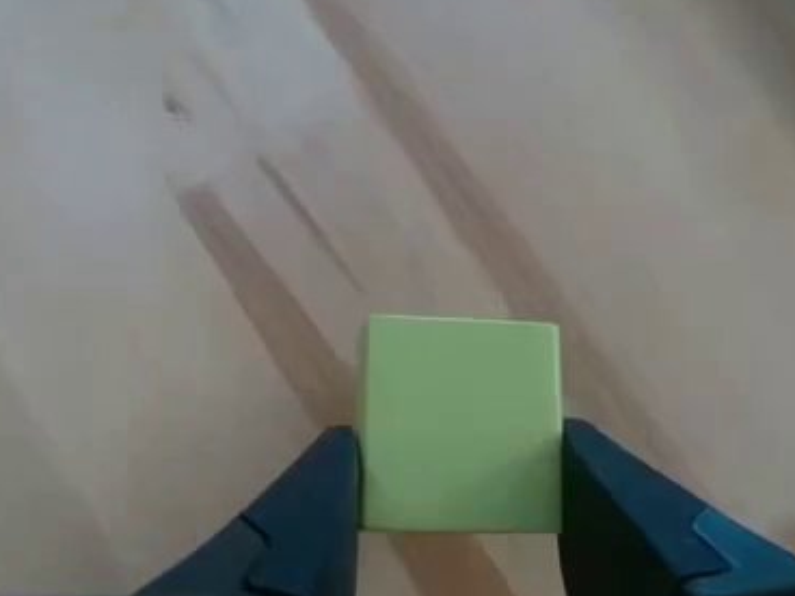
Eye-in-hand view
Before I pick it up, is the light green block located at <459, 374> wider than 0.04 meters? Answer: no
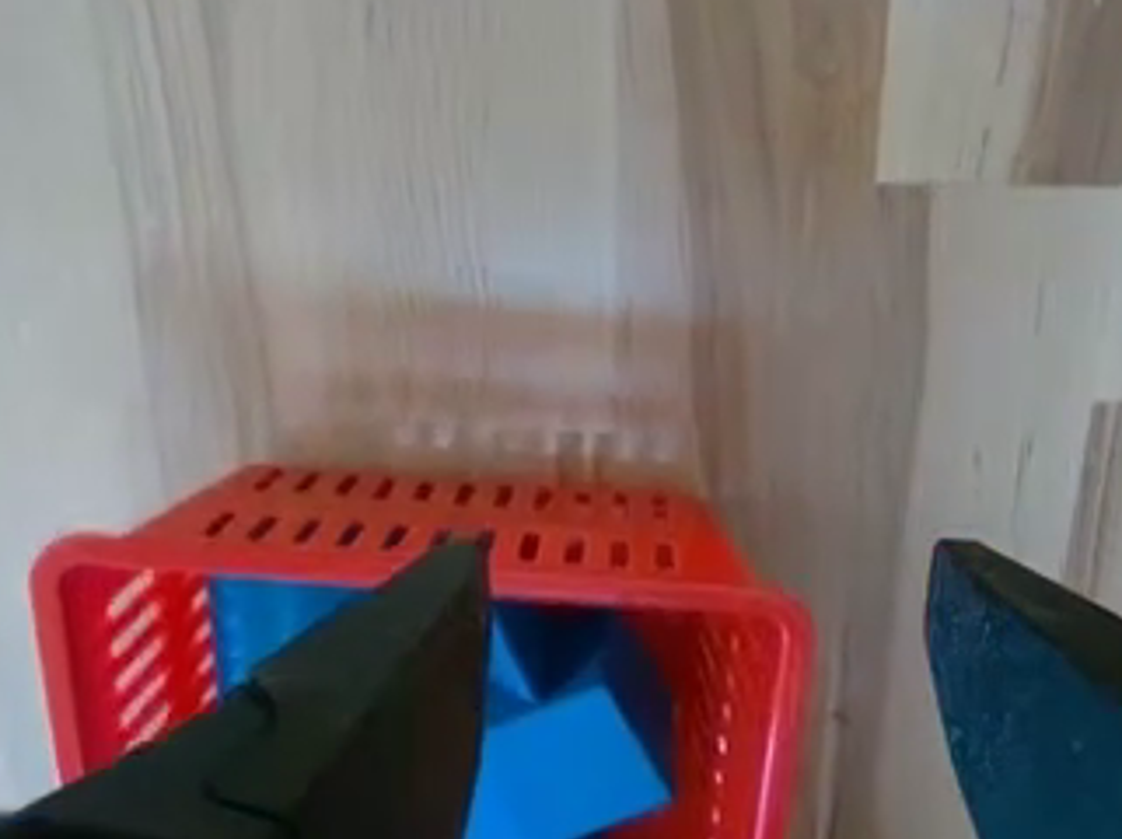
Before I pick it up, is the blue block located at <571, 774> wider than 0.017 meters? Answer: yes
